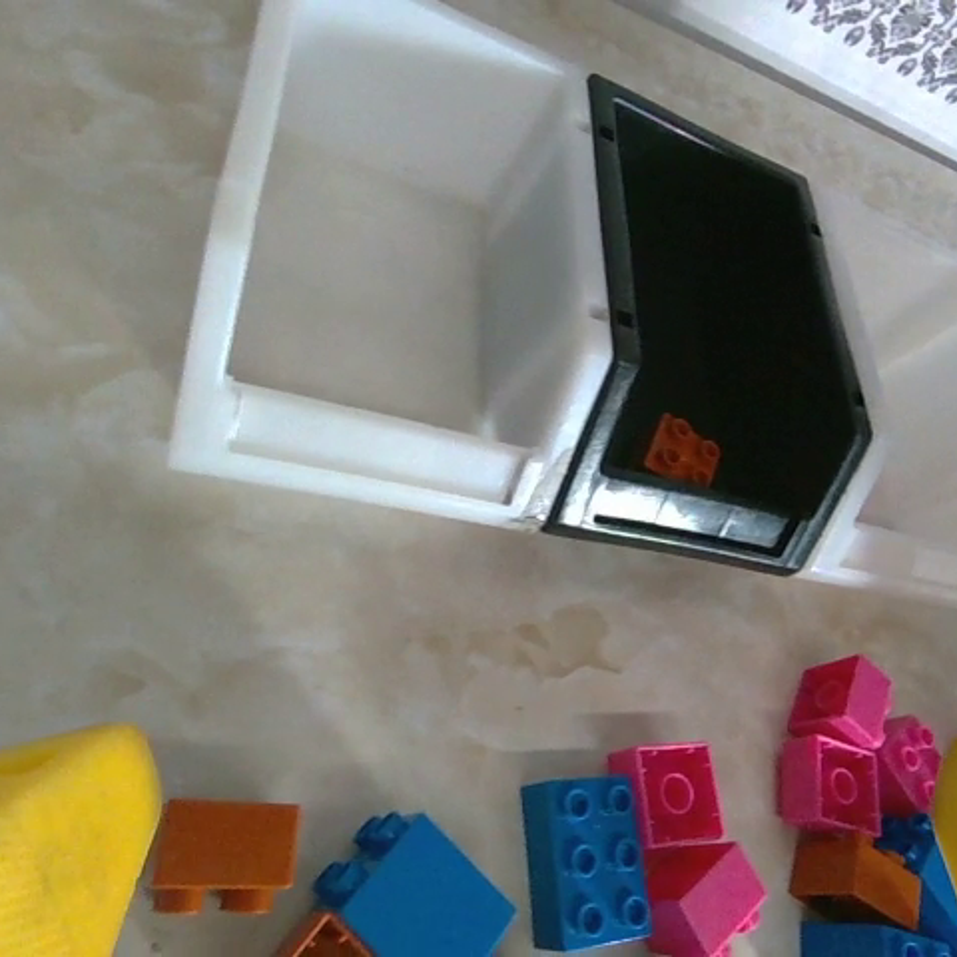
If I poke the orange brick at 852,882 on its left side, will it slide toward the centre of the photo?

no

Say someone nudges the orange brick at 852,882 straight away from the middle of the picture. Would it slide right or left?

right

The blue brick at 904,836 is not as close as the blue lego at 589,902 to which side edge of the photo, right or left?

left

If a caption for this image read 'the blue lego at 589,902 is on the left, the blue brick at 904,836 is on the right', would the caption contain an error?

no

